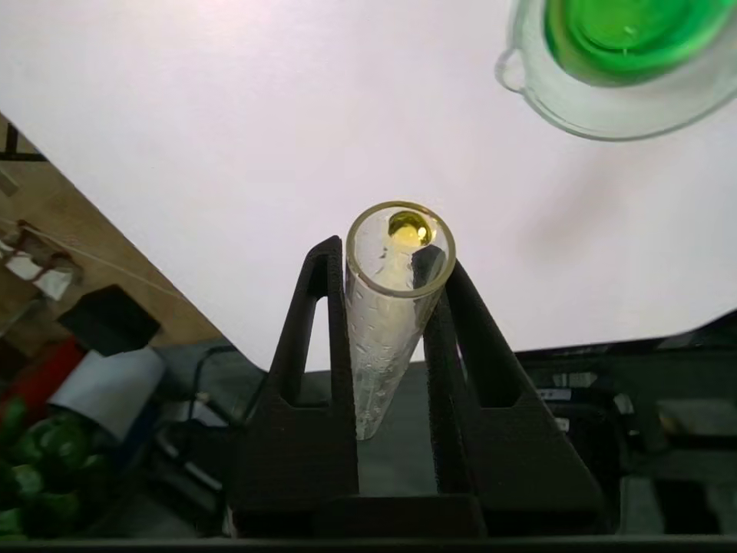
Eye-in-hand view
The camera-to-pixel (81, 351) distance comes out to 98.0 in.
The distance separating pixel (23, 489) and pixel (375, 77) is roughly 84.9 in.
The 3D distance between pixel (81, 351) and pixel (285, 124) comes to 104.7 in.
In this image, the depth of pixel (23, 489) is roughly 69.0 in.
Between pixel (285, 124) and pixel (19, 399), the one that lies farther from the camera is pixel (19, 399).
